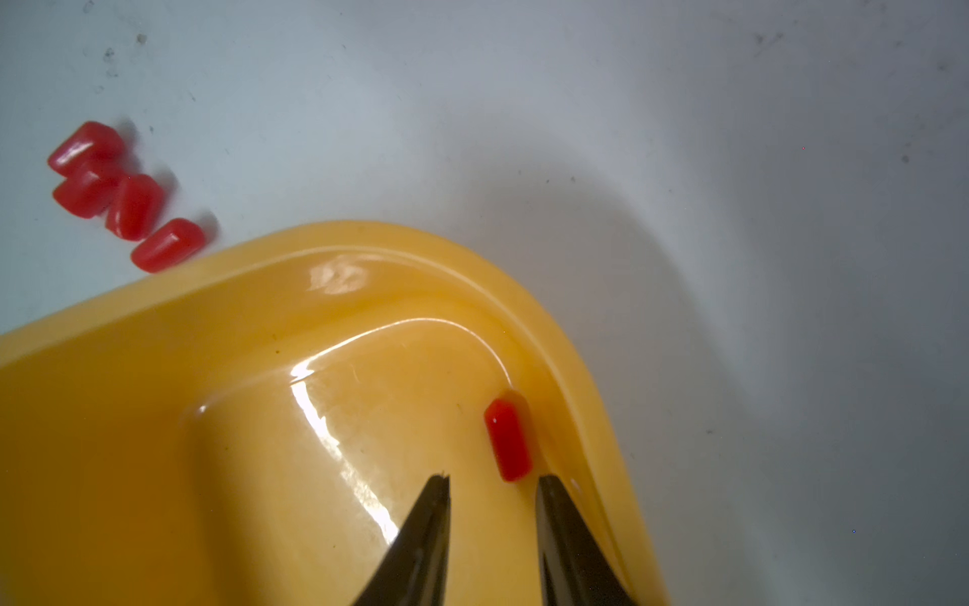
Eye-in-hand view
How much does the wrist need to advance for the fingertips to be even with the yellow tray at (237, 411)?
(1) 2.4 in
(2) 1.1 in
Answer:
(2) 1.1 in
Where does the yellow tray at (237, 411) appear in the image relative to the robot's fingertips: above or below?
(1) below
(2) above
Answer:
(2) above
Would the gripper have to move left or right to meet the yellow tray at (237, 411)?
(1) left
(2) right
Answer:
(1) left
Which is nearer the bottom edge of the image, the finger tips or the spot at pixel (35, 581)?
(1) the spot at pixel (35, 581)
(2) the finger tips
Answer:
(1) the spot at pixel (35, 581)
